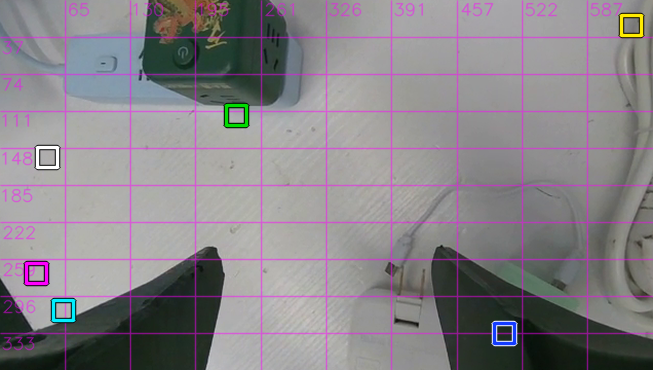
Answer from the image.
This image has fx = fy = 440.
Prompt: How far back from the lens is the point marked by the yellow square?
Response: From the viewpoint of this photo, the point marked by the yellow square is 240 millimeters away.

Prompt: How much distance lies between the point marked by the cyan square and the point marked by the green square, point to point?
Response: A straight line from the point marked by the cyan square to the point marked by the green square would be 207 millimeters long.

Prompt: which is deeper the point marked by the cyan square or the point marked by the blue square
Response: Of the two, the point marked by the cyan square and the point marked by the blue square, the farther is the point marked by the cyan square.

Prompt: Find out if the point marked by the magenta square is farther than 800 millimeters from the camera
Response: nope

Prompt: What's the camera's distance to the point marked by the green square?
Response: The depth of the point marked by the green square is 305 millimeters.

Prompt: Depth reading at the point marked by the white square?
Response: From where the picture was taken, the point marked by the white square is about 351 millimeters away.

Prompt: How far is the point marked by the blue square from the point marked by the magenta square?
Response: Straight-line distance, the point marked by the blue square to the point marked by the magenta square: 376 millimeters.

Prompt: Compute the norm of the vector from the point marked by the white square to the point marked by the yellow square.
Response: A string stretched from the point marked by the white square to the point marked by the yellow square would measure 412 millimeters.

